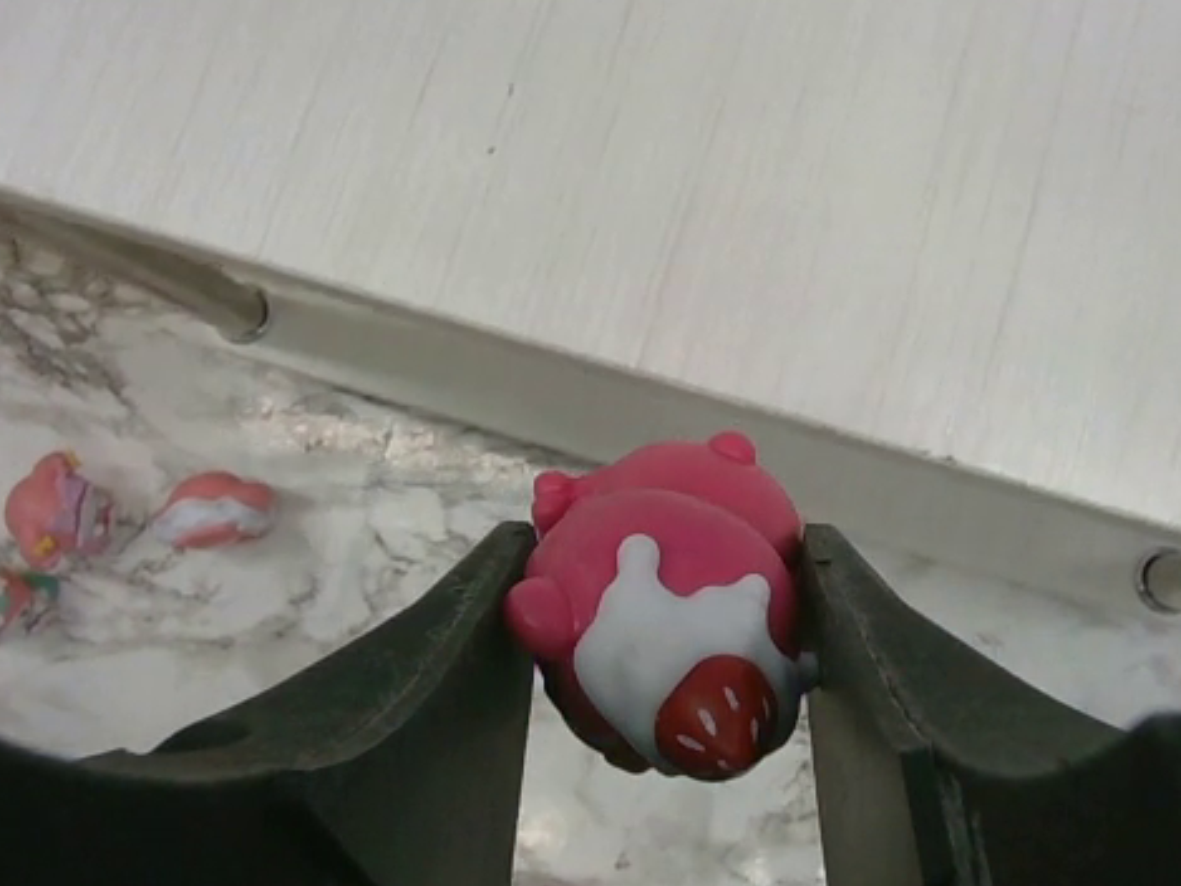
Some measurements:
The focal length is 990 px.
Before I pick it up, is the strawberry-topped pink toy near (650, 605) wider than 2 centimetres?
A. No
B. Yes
B.

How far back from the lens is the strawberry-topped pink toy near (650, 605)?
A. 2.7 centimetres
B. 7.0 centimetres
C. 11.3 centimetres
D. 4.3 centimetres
C.

